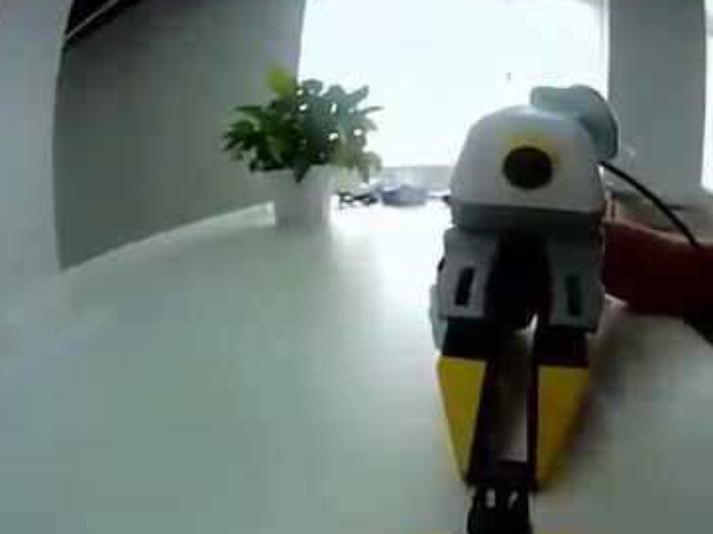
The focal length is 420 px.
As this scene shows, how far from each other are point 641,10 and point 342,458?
8.859 feet

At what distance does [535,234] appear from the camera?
198 millimetres

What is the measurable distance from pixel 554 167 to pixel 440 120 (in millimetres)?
2227

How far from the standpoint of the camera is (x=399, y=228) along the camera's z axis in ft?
2.560

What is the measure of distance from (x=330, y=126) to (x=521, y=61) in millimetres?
1712

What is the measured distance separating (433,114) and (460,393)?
2294 millimetres

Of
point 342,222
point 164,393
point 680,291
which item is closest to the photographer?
point 164,393

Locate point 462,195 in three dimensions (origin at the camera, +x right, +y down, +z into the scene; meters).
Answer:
(0.049, -0.035, 0.195)

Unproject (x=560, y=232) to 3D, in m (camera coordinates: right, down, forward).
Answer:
(0.100, -0.020, 0.190)

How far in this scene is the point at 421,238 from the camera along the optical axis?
2.160 feet

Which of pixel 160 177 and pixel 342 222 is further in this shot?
pixel 160 177

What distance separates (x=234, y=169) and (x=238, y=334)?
2.355 metres

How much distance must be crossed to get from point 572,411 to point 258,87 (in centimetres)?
258.5

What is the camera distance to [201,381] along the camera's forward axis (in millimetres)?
248

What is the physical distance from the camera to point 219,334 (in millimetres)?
325

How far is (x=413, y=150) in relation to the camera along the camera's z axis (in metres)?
2.306

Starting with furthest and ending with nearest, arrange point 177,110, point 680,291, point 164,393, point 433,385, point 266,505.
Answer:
point 177,110
point 680,291
point 164,393
point 433,385
point 266,505

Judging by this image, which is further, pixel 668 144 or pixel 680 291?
pixel 668 144

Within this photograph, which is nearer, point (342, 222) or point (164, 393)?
point (164, 393)

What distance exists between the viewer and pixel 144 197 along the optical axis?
8.660ft

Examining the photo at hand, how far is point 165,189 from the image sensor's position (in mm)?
2593

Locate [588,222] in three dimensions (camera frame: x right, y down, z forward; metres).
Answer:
(0.109, -0.025, 0.178)

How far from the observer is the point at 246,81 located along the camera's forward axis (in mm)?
2340
